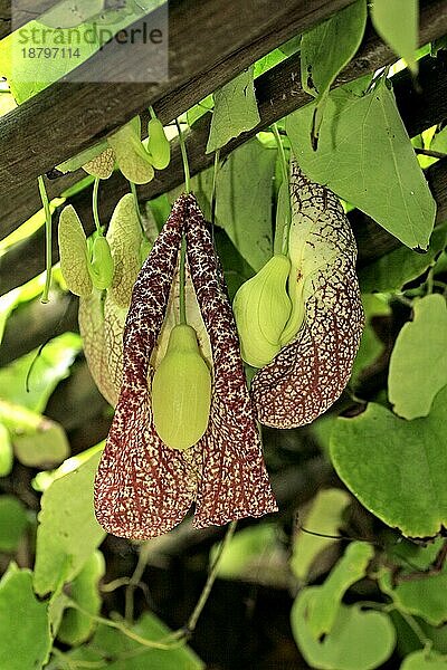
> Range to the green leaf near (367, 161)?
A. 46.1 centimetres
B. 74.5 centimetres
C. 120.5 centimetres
B
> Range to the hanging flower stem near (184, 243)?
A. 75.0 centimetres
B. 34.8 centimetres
A
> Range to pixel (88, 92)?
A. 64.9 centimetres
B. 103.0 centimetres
A
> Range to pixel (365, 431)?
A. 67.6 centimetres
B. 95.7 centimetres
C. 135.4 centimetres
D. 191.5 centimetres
B
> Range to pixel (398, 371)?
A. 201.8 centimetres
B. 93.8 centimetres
B
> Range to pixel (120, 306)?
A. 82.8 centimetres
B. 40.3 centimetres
A
